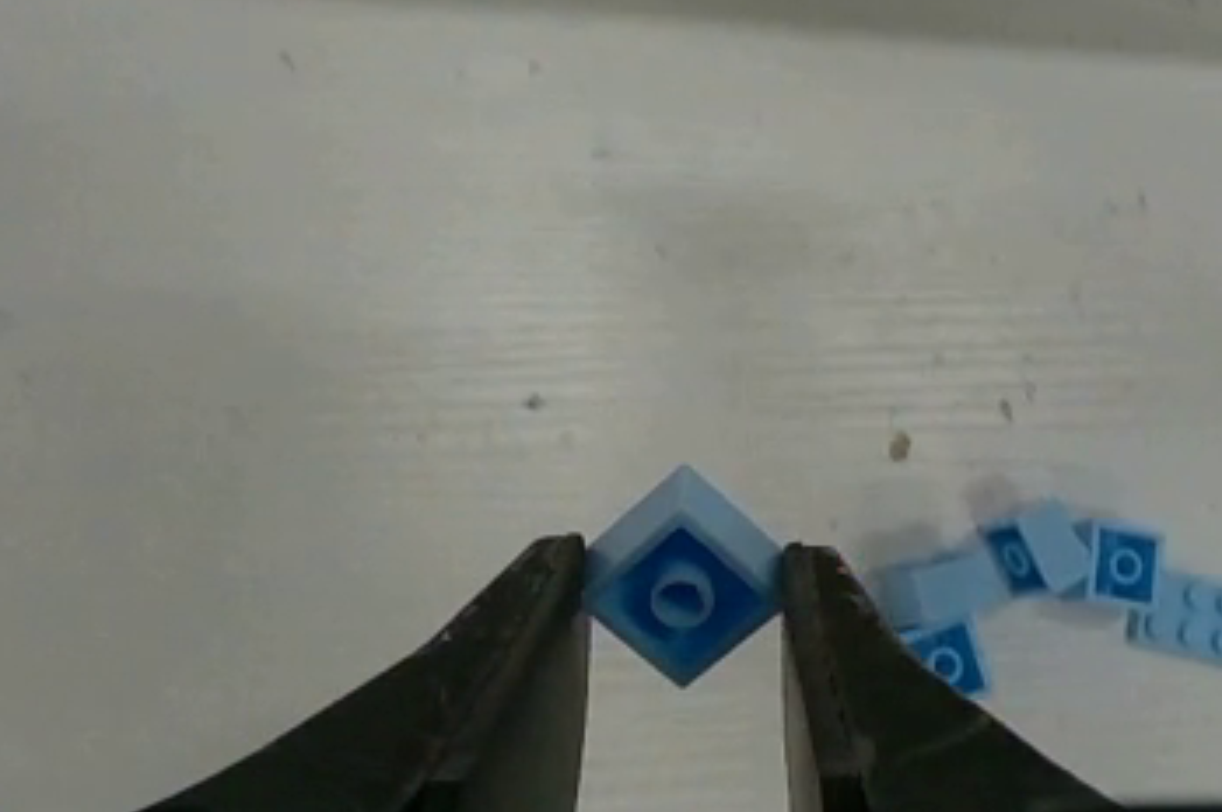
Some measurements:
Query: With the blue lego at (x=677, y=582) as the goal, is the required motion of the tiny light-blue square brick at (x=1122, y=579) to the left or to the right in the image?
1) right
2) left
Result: 2)
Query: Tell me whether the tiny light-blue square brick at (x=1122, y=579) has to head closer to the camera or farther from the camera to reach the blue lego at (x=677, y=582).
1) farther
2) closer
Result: 2)
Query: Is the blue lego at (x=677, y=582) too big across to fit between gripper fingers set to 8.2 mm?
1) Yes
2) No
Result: 1)
